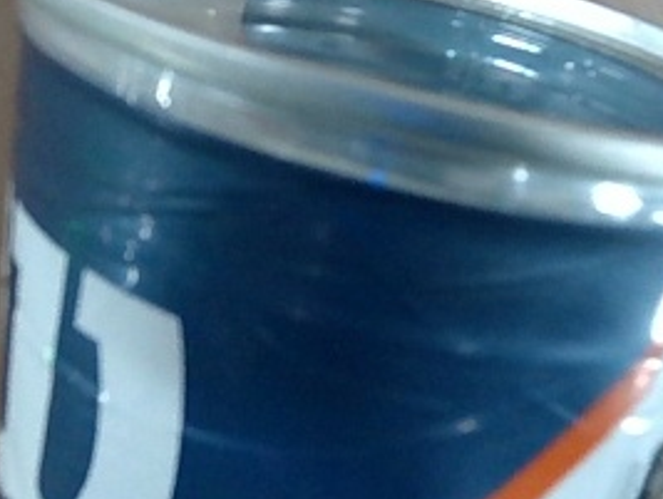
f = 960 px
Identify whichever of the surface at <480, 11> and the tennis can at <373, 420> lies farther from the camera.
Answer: Farther: the surface at <480, 11>
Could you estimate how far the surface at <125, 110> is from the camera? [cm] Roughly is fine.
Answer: 9 centimetres or so.
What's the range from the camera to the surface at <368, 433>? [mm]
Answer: Around 83 millimetres.
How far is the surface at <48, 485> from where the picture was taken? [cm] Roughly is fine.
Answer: 9 centimetres, roughly.
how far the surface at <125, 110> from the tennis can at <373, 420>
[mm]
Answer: Just about 36 millimetres.
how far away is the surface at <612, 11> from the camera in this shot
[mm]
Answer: About 131 millimetres.
